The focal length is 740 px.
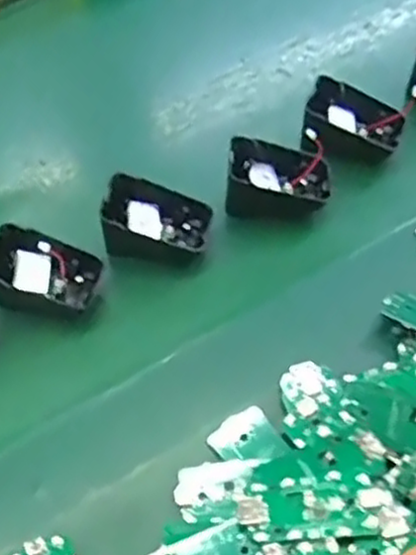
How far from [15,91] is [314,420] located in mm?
658

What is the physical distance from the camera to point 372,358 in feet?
1.379

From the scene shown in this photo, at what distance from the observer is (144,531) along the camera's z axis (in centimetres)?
35.9

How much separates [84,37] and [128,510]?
2.103ft

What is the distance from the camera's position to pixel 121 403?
0.405m

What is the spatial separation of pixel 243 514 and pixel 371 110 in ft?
1.023

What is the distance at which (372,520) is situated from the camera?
1.129 feet

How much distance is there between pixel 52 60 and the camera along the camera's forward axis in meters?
0.877

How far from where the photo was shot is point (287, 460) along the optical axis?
376 millimetres

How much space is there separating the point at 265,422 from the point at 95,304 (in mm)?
132

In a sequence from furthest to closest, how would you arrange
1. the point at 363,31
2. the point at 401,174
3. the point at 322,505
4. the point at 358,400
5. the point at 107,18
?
the point at 107,18 → the point at 363,31 → the point at 401,174 → the point at 358,400 → the point at 322,505

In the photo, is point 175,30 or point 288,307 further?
point 175,30

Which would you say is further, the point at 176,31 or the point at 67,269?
the point at 176,31

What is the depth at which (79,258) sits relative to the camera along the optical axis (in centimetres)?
45.2

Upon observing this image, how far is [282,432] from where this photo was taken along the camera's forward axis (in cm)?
38.9

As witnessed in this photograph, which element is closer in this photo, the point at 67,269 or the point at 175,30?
the point at 67,269

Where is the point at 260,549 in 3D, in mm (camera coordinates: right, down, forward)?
(25, 128, 348)

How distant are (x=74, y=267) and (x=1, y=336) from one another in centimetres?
6.2

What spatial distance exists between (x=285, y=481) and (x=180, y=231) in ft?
0.591

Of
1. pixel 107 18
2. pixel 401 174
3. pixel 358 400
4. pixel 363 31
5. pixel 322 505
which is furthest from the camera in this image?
pixel 107 18

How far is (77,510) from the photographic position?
364 mm

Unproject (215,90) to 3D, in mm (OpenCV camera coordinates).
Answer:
(5, -148, 603)

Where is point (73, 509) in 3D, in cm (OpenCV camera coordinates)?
(-6.7, 11.7, 36.4)
